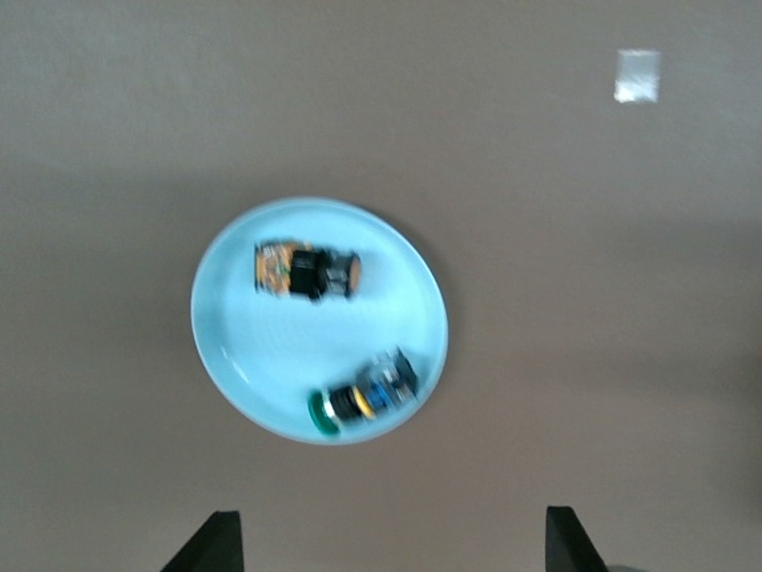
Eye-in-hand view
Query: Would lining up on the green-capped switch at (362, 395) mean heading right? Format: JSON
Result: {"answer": false}
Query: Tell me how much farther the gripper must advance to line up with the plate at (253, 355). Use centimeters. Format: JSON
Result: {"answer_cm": 23.4}
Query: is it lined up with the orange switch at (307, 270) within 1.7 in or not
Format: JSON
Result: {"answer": false}
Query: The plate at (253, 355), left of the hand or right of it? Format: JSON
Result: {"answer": "left"}
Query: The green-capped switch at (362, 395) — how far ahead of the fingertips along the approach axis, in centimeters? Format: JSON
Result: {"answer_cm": 20.5}
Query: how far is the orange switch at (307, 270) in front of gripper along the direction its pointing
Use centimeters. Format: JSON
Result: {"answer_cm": 18.6}
